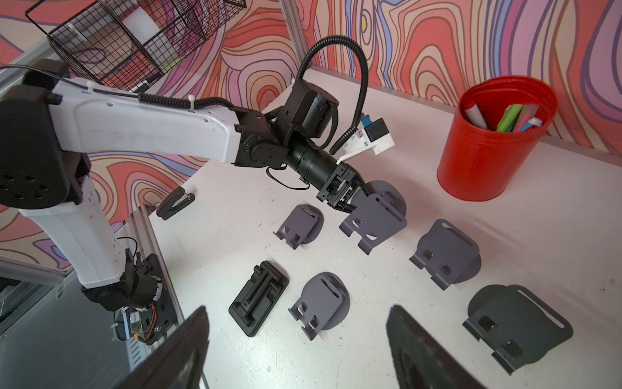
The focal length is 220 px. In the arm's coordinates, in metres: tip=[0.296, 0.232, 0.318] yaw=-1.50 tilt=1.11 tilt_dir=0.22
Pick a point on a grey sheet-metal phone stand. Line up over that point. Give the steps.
Grey sheet-metal phone stand: at (448, 252)
Spot straight below the gripper: (357, 349)
Error right in the image ≈ 0.147 m
Error up in the image ≈ 0.106 m
Image right, in the arm's axes = (cos(yaw), sin(yaw)) = (cos(-1.50), sin(-1.50)) = (0.071, -0.997)
Image up, in the arm's axes = (-sin(yaw), cos(yaw)) = (0.997, 0.071)
Move = error right × image right + error up × image up = 0.147 × (0.071, -0.997) + 0.106 × (0.997, 0.071) = (0.116, -0.139) m
New position = tip + move = (0.296, 0.232) + (0.116, -0.139) = (0.412, 0.093) m
Distance to move = √(0.116² + (-0.139)²) = 0.181 m
Already lined up (within 0.02 m)? 0.181 ≥ 0.02, so no
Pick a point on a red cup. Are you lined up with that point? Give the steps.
Red cup: at (482, 158)
Spot straight below the gripper: (357, 349)
Error right in the image ≈ 0.214 m
Error up in the image ≈ 0.207 m
Image right, in the arm's axes = (cos(yaw), sin(yaw)) = (cos(-1.50), sin(-1.50)) = (0.071, -0.997)
Image up, in the arm's axes = (-sin(yaw), cos(yaw)) = (0.997, 0.071)
Move = error right × image right + error up × image up = 0.214 × (0.071, -0.997) + 0.207 × (0.997, 0.071) = (0.222, -0.199) m
New position = tip + move = (0.296, 0.232) + (0.222, -0.199) = (0.518, 0.033) m
Distance to move = √(0.222² + (-0.199)²) = 0.298 m
Lined up (within 0.02 m)? 0.298 ≥ 0.02, so no
